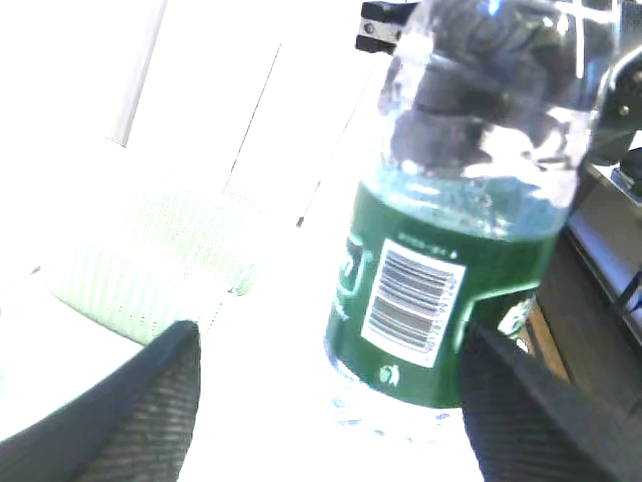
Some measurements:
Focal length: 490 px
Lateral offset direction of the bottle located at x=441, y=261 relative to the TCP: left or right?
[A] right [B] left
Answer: [A]
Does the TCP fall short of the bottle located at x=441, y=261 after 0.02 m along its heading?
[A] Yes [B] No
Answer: [B]
